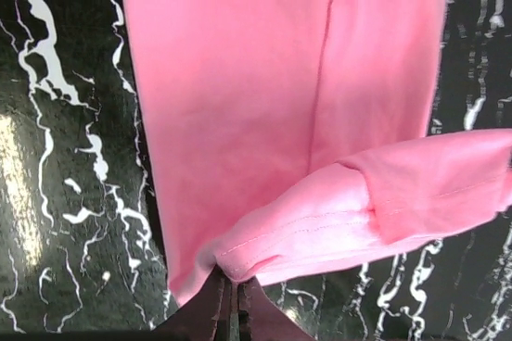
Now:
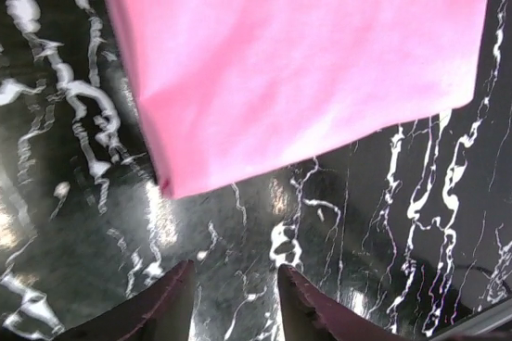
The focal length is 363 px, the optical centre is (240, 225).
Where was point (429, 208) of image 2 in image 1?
[398, 300]
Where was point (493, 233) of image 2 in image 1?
[461, 322]
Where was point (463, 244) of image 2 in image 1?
[431, 329]
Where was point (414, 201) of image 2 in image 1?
[383, 293]
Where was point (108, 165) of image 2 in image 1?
[139, 261]
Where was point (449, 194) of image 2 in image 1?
[417, 289]
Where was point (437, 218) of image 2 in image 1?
[405, 307]
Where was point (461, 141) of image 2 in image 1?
[427, 249]
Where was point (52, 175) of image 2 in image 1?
[100, 267]
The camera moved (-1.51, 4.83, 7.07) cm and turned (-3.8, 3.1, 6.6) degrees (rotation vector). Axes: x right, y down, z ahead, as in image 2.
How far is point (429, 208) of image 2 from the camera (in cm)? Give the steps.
Match in image 1: (398, 300)
Lens distortion: small
With the camera's turn undone = (398, 300) rotated by (3.8, -3.1, -6.6) degrees = (380, 257)
Shift in x = 380 - 429 = -49 px
Pixels from centre = 380 - 240 = 140 px
Depth = (focal length * move right - pixels from centre * move ahead) / shift = (363 * (-1.51) - 140 * 7.07) / (-49) = (-548.13 - 989.8) / (-49) = -1537.93 / (-49) = 31.4 cm
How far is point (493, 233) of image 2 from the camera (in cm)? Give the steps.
Match in image 1: (461, 322)
Lens distortion: small
With the camera's turn undone = (461, 322) rotated by (3.8, -3.1, -6.6) degrees = (440, 270)
Shift in x = 440 - 493 = -53 px
Pixels from centre = 440 - 240 = 200 px
Depth = (focal length * move right - pixels from centre * move ahead) / shift = (363 * (-1.51) - 200 * 7.07) / (-53) = (-548.13 - 1414) / (-53) = -1962.13 / (-53) = 37.0 cm
